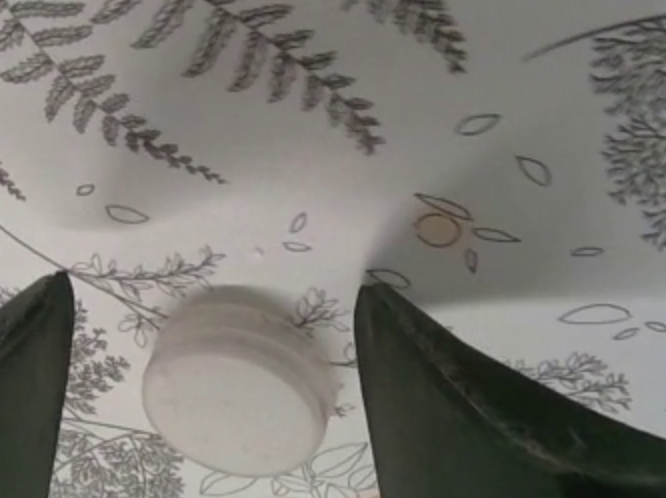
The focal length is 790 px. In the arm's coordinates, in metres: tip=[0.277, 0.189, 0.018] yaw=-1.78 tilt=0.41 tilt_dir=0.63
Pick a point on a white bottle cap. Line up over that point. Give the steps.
White bottle cap: pixel (239, 379)
Spot straight below the gripper: (225, 270)
Gap right in the image ≈ 0.005 m
Gap up in the image ≈ -0.022 m
Image right, in the arm's axes = (cos(yaw), sin(yaw)) = (cos(-1.78), sin(-1.78)) = (-0.208, -0.978)
Image up, in the arm's axes = (-sin(yaw), cos(yaw)) = (0.978, -0.208)
Move = gap right × image right + gap up × image up = 0.005 × (-0.208, -0.978) + (-0.022) × (0.978, -0.208) = (-0.023, 0.000) m
Target = tip + move = (0.277, 0.189) + (-0.023, 0.000) = (0.254, 0.189) m
Length of the move = √((-0.023)² + 0.000²) = 0.023 m
Lined up before the move (within 0.02 m)? 0.023 ≥ 0.02, so no
